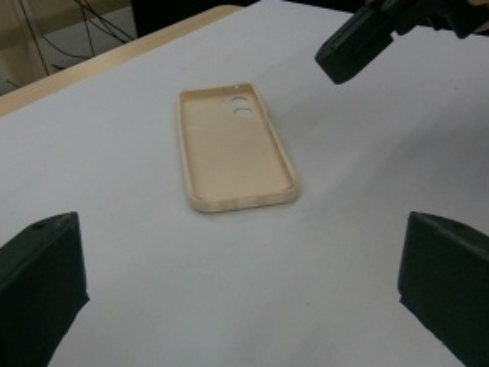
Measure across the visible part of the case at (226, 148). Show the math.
True size ≈ 8.5 cm
Opposite edges: (182, 154), (279, 141)
Size in pixels = √((279 − 182)² + (154 − 141)²) = 98 px
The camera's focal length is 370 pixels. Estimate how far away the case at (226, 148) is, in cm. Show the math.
Depth = focal length × true size ÷ size in pixels = 370 × 8.5 ÷ 98 = 32.1 cm
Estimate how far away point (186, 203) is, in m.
0.273
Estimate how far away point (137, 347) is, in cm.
19.5
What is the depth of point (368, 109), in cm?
35.6
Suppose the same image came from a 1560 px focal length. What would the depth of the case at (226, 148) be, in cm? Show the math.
Depth = focal length × true size ÷ size in pixels = 1560 × 8.5 ÷ 98 = 135.3 cm
